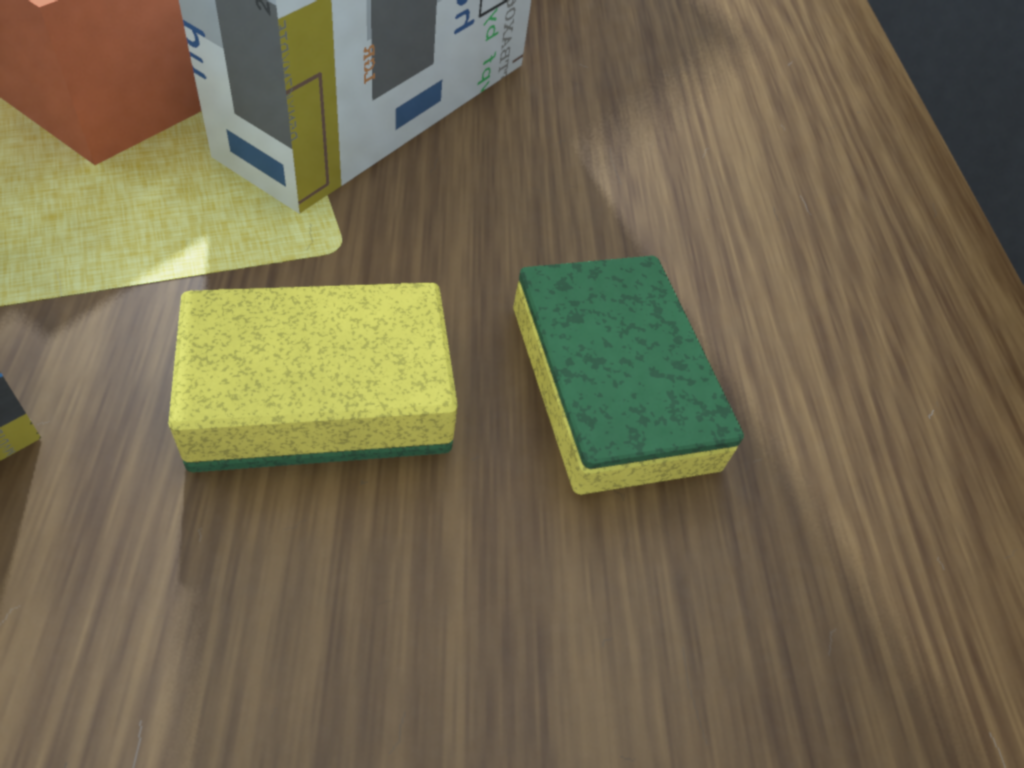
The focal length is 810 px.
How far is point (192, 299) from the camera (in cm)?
29.1
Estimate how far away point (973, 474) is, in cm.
32.6
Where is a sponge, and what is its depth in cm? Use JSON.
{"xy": [622, 374], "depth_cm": 30.2}
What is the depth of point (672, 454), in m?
0.29
